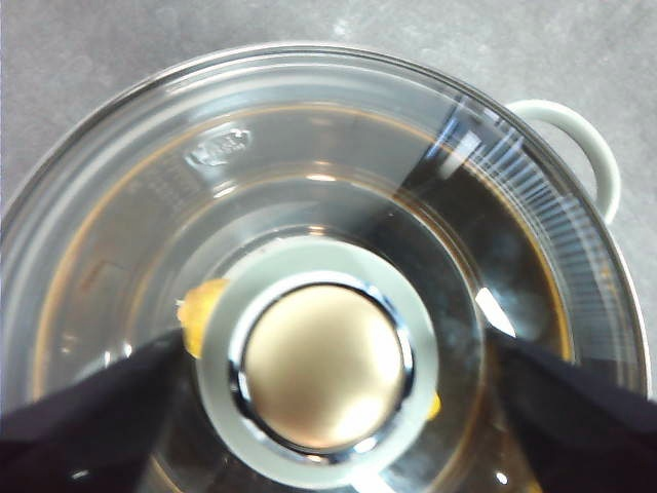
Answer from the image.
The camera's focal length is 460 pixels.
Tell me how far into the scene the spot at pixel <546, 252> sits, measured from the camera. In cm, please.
19.2 centimeters.
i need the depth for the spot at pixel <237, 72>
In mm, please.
181 millimeters.
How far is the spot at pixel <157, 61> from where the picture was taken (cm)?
33.7 centimeters.
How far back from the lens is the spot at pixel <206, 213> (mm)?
201 millimeters.
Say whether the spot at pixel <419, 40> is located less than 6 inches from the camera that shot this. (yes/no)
No.
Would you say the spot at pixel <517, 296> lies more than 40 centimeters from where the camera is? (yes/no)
No.
